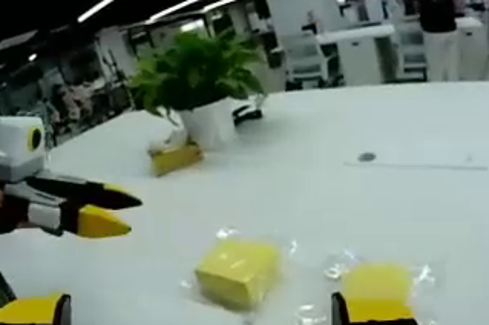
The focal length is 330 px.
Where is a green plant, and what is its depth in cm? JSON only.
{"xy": [203, 69], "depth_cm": 81.4}
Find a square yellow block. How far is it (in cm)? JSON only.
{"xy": [236, 275], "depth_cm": 35.3}
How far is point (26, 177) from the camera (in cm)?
31.6
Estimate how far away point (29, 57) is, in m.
5.007
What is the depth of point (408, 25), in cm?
240.9
